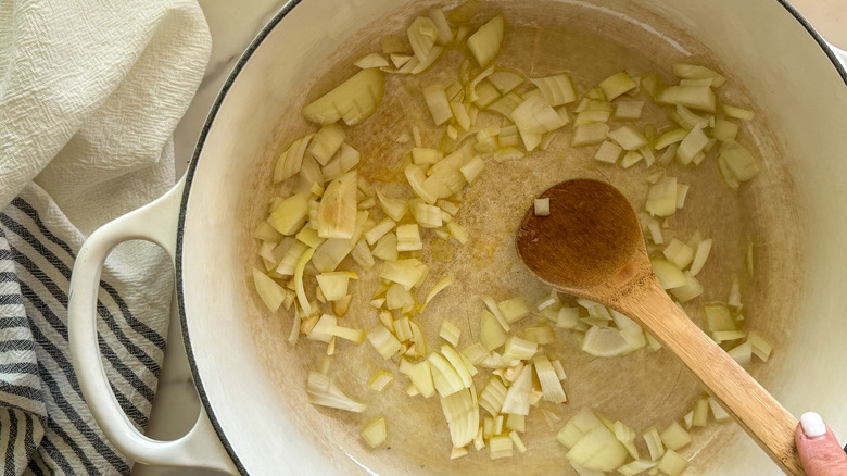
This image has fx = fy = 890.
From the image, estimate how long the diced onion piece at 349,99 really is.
~3.5 centimeters.
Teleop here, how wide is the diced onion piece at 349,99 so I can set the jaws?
~1.7 centimeters.
